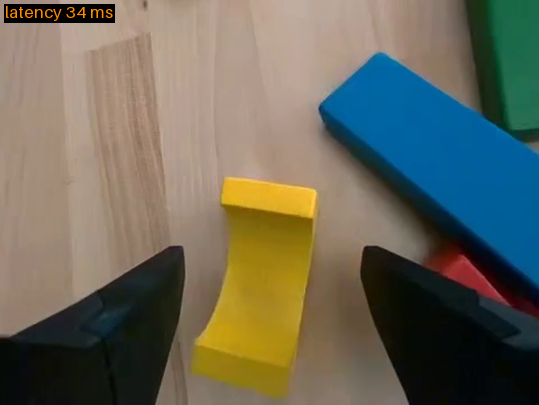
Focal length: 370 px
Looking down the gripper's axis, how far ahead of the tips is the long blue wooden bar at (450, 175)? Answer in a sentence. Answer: Looking down the gripper's axis, the fingertips are behind the long blue wooden bar at (450, 175) by 0.6 cm.
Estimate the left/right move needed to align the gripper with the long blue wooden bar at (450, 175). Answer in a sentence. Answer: For the fingers to line up with the long blue wooden bar at (450, 175), the hand should shift 5.1 cm to the right.
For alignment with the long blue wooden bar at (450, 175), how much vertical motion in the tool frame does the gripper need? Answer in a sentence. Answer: Relative to where the jaws point in the wrist view, the long blue wooden bar at (450, 175) is 2.6 cm up.
